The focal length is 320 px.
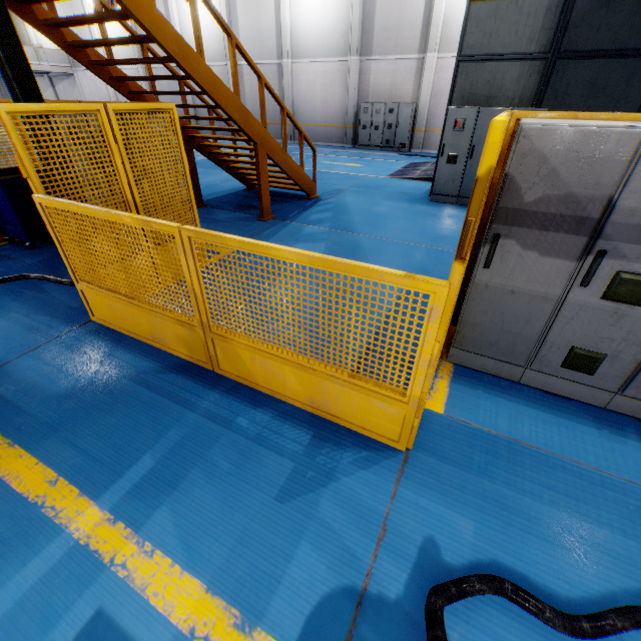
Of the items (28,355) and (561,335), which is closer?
(561,335)

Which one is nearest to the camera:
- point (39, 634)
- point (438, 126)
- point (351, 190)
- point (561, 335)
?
point (39, 634)

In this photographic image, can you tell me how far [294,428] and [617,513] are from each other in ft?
7.72

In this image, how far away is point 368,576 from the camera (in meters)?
1.89

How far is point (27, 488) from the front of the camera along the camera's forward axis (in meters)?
2.29

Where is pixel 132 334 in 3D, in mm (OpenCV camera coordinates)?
(-2171, 156, 3705)

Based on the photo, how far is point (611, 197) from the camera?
7.22 feet

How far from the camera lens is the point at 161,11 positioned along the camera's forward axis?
19984 mm

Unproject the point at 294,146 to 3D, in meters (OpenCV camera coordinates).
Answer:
(-1.49, -10.17, 18.75)

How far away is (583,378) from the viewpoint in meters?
2.87

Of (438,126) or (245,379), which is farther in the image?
(438,126)

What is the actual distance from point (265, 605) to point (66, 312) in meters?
4.16

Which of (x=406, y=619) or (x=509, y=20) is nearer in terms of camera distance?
(x=406, y=619)

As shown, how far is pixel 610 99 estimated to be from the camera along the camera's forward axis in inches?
272

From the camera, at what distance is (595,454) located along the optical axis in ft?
8.41

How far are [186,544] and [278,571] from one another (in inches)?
24.0

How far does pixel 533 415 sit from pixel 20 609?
3.80 meters

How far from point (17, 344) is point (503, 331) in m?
5.17

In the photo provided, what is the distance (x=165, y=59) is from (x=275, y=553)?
627 centimetres

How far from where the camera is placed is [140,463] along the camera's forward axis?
2.46 m

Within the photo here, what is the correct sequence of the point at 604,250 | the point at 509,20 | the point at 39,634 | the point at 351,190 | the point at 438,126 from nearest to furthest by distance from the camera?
the point at 39,634
the point at 604,250
the point at 509,20
the point at 351,190
the point at 438,126

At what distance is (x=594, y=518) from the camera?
2168 mm

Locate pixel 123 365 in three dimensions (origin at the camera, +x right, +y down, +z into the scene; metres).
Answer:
(-2.06, 0.47, 3.36)
